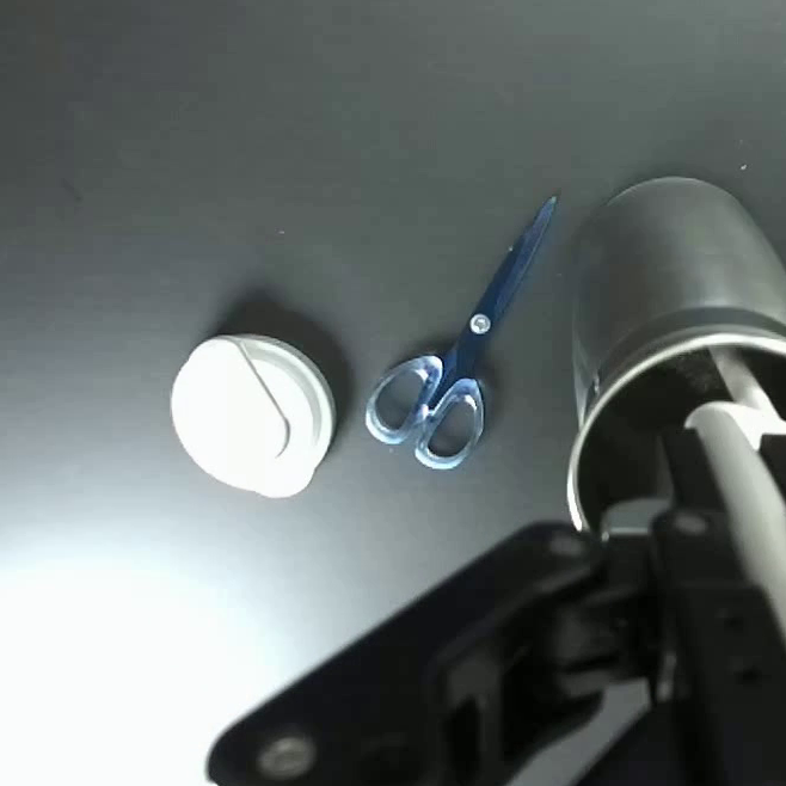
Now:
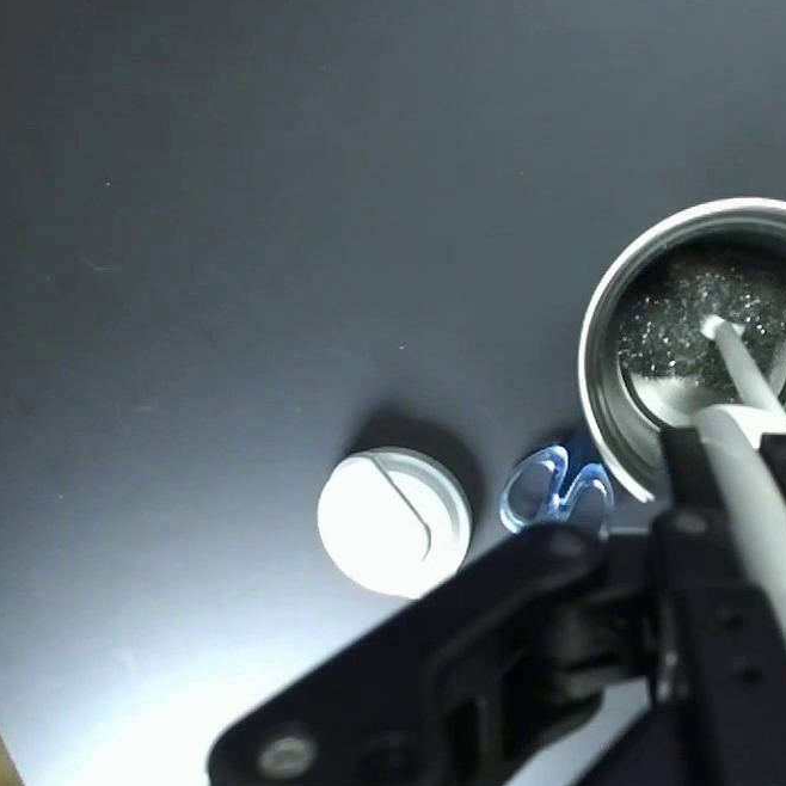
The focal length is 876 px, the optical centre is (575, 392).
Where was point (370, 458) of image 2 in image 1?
[235, 343]
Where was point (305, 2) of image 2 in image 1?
out of view
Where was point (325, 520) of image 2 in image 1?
[179, 402]
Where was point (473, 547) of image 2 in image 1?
[333, 452]
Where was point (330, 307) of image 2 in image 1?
[208, 178]
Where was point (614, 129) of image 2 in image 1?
[527, 34]
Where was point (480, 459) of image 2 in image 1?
[351, 359]
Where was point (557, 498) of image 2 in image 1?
[426, 409]
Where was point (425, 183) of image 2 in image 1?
[324, 60]
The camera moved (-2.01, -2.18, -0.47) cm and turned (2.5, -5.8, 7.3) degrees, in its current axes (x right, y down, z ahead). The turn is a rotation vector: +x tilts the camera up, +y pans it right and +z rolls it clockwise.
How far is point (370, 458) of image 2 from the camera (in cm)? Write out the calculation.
In image 1: (235, 343)
Lens distortion: small
Without the rotation = (235, 343) rotated by (-2.5, 5.8, -7.3) degrees = (333, 419)
Parallax in y = 419 − 458 = -39 px
Pixels from centre = 419 − 392 = 27 px
Depth = (focal length × move down − pixels from centre × move ahead) / parallax = (876 × (-2.18) − 27 × (-0.47)) / (-39) = (-1909.68 − (-12.69)) / (-39) = -1896.99 / (-39) = 48.6 cm
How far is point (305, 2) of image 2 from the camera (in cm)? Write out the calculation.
In image 1: out of view, so can't triangulate
Depth ≈ 42.9 cm
